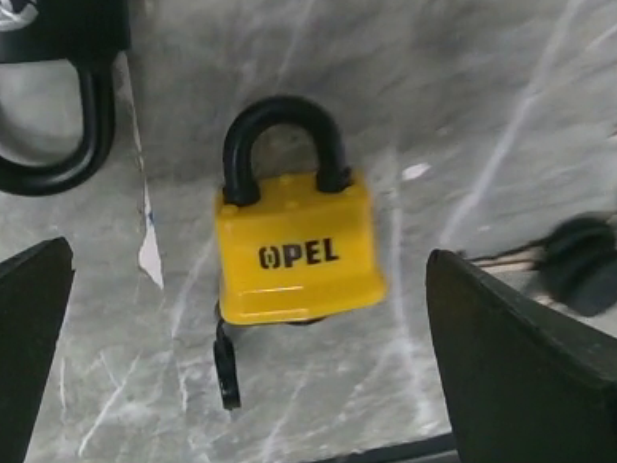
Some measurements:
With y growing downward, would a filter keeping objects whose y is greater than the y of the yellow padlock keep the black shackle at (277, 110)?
no
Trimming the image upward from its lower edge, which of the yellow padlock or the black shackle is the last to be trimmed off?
the black shackle
